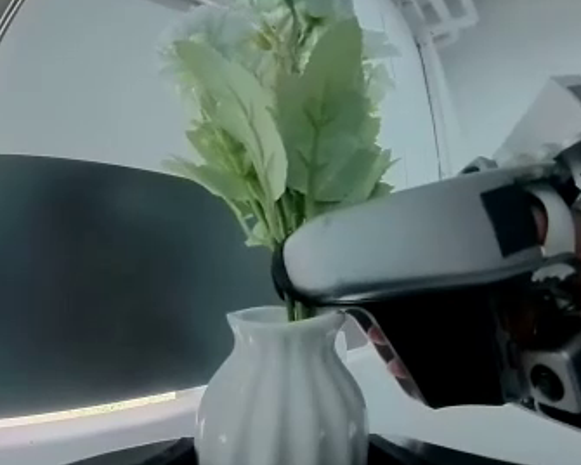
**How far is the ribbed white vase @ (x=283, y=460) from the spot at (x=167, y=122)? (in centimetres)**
64.8 cm

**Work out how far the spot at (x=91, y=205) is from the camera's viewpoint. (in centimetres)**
20.9 cm

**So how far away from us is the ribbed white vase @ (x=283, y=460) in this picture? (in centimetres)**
4.7 cm

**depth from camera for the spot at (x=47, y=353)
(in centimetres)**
15.6 cm

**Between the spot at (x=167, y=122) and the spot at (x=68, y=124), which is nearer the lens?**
the spot at (x=68, y=124)

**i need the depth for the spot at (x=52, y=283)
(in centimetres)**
17.4 cm

